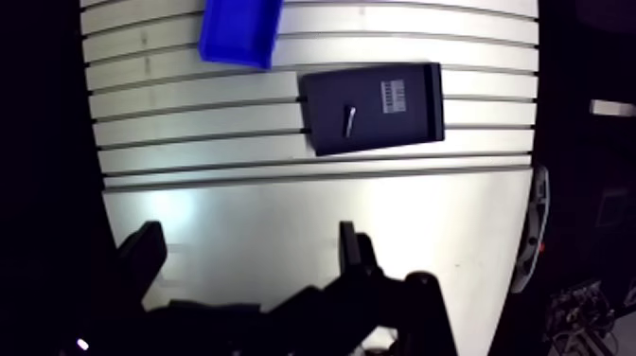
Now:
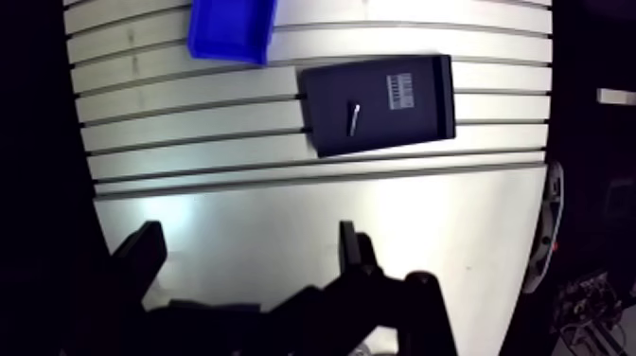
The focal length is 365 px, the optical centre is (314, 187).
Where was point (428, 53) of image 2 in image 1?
[419, 61]
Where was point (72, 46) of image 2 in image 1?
[87, 46]
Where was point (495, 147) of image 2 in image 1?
[483, 150]
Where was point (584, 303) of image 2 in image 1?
[576, 311]
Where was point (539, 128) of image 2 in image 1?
[526, 133]
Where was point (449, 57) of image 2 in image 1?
[438, 65]
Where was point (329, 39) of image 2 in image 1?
[329, 47]
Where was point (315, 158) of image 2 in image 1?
[313, 157]
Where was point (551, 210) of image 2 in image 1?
[537, 212]
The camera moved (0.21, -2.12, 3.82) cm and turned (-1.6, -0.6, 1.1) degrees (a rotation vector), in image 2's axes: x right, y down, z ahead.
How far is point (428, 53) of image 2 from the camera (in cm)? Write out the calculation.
In image 1: (419, 61)
Lens distortion: too large to triangulate
Depth ≈ 48.8 cm
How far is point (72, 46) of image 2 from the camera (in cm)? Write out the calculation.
In image 1: (87, 46)
Lens distortion: too large to triangulate
Depth ≈ 45.1 cm
